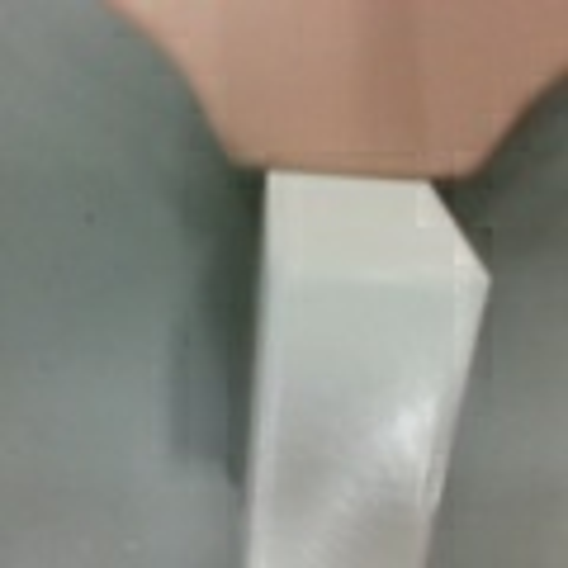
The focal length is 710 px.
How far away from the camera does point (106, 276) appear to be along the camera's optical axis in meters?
0.107

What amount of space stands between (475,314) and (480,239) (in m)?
0.046

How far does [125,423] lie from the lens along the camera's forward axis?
11.9 centimetres

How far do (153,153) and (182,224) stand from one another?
11 millimetres

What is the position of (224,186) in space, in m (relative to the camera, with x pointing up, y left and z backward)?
(0.017, 0.012, -0.102)

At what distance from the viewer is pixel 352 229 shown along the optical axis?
7.0 centimetres

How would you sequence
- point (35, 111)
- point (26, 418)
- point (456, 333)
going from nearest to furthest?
1. point (456, 333)
2. point (35, 111)
3. point (26, 418)

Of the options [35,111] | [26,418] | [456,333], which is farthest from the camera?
[26,418]

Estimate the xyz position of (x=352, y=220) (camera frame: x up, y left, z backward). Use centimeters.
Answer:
(0.9, -0.5, -7.2)

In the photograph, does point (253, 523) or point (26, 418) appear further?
point (26, 418)

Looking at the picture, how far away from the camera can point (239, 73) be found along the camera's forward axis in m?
0.077

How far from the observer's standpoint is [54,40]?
9.3 cm

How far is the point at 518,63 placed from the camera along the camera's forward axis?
0.248 ft

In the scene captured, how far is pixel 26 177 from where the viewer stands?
3.94 inches

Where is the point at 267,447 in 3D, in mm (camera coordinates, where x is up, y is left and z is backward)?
(-14, 4, -69)

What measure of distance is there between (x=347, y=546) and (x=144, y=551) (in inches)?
2.70

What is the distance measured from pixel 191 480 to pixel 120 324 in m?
0.032

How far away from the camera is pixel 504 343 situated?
11.6cm

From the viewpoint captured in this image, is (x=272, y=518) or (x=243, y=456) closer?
(x=272, y=518)

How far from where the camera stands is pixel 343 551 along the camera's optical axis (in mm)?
76

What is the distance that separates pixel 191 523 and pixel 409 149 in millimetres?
81

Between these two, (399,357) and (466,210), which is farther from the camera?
(466,210)

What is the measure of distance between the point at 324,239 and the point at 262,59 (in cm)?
2.3
